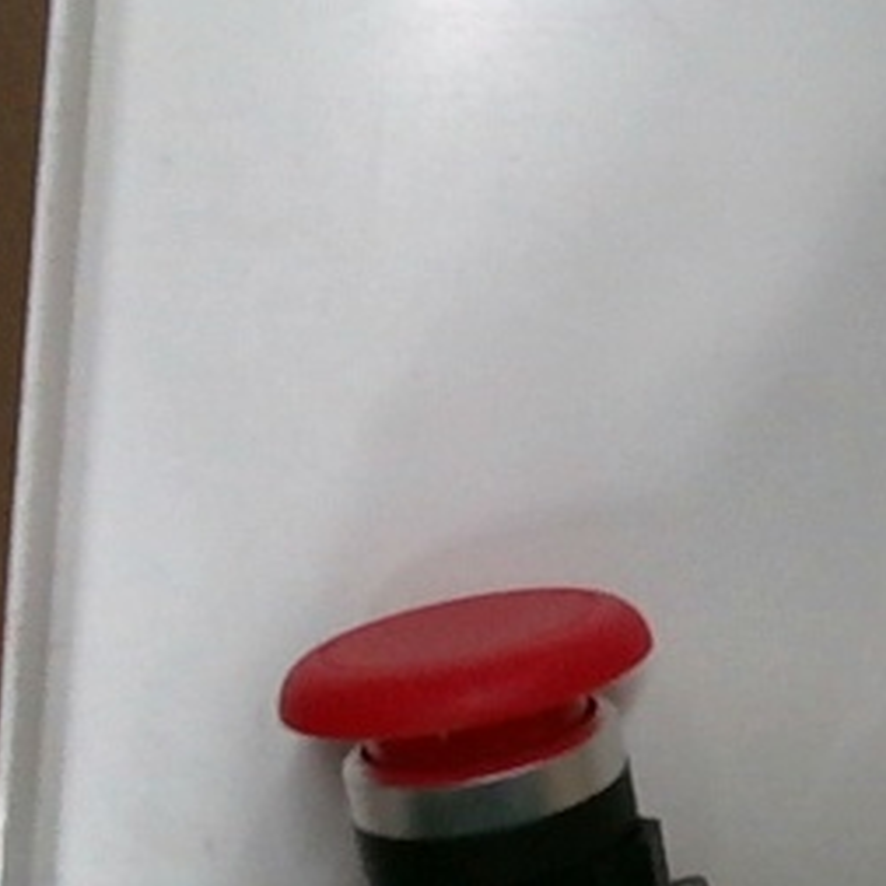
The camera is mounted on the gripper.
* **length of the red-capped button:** 3.9 centimetres
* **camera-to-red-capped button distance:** 13.8 centimetres
